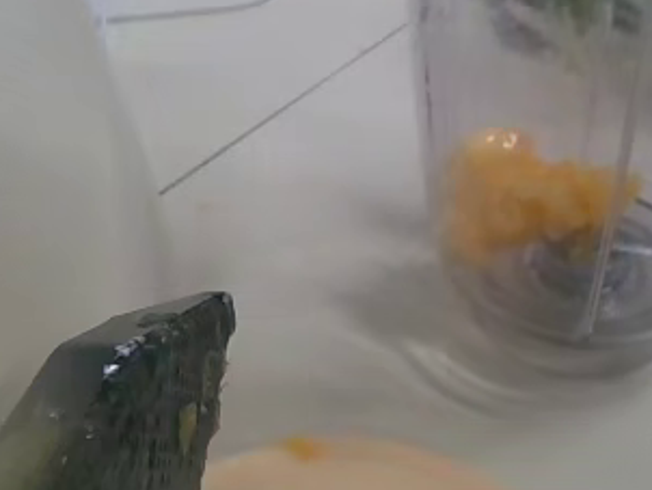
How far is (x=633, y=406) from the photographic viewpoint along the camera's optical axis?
0.254 metres

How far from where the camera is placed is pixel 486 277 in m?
0.249

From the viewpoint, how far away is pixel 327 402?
0.870ft

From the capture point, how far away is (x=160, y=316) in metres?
0.090

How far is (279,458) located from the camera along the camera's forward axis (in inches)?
8.73

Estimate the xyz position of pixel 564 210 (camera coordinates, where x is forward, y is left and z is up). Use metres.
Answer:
(0.215, -0.062, 0.009)

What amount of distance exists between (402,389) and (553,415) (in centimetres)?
4.8

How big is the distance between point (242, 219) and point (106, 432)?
27.2 cm

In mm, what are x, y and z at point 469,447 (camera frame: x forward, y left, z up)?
(247, -42, -60)

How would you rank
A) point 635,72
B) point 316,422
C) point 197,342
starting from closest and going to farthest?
point 197,342
point 635,72
point 316,422

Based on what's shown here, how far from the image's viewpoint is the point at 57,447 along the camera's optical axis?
2.52 inches

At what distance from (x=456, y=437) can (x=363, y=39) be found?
0.874ft

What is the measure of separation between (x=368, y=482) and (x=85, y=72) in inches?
4.71

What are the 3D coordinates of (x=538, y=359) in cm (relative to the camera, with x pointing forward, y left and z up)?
(26.3, -6.7, -3.6)

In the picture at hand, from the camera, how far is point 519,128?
20.4 centimetres

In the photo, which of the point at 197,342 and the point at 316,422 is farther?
the point at 316,422

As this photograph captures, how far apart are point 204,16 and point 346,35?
8.1 cm

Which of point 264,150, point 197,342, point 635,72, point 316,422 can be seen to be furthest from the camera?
point 264,150

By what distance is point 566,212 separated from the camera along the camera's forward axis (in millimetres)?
216

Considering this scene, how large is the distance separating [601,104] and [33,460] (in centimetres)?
15.6

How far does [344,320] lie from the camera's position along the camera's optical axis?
293 millimetres

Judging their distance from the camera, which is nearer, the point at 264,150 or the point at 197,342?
the point at 197,342
